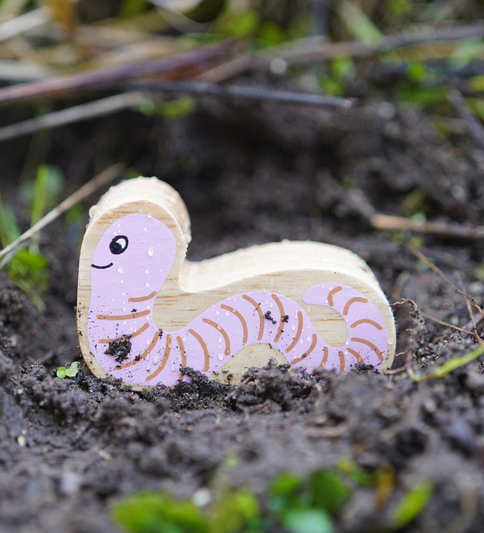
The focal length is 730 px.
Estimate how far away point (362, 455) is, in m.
0.14
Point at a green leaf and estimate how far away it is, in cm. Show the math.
Position in the image: (45, 190)
Edges: (32, 225), (54, 166)
Span in the image = √((54 − 32)² + (225 − 166)²) = 63 px
True span ≈ 2.3 cm
Depth = focal length × true span ÷ span in the image = 730 × 2.3 ÷ 63 = 26.7 cm
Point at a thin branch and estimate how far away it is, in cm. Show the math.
Position in the image: (241, 92)
Edges: (124, 84), (353, 102)
Span in the image = √((353 − 124)² + (102 − 84)²) = 230 px
True span ≈ 7.4 cm
Depth = focal length × true span ÷ span in the image = 730 × 7.4 ÷ 230 = 23.5 cm
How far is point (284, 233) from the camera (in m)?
0.25
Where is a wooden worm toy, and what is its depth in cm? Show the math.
Position in the image: (215, 299)
Edges: (79, 275), (394, 329)
Span in the image = √((394 − 79)² + (329 − 275)²) = 320 px
True span ≈ 7.7 cm
Depth = focal length × true span ÷ span in the image = 730 × 7.7 ÷ 320 = 17.6 cm
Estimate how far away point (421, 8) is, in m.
0.31
